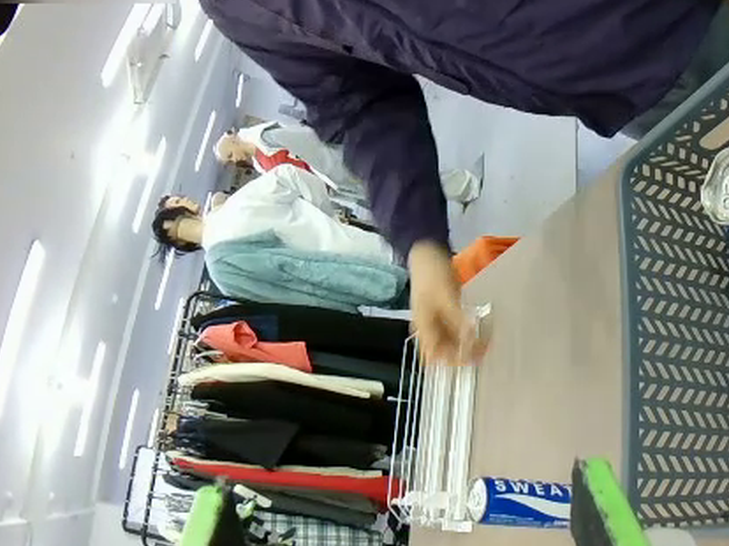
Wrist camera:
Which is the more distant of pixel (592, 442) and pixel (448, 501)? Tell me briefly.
Pixel (448, 501), it's more distant.
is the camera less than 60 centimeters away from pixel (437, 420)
no
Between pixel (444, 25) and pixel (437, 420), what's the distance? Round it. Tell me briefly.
Estimated: 81 centimeters.
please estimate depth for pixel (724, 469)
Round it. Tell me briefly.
Somewhere near 44 centimeters.
